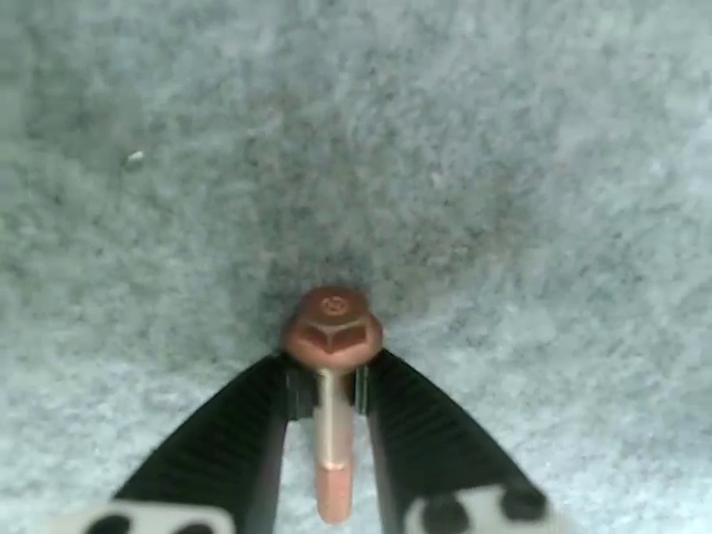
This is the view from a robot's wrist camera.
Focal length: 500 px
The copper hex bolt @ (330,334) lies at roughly 10 centimeters from the camera.
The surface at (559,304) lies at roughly 13 centimeters from the camera.
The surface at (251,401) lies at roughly 10 centimeters from the camera.
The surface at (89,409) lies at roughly 11 centimeters from the camera.
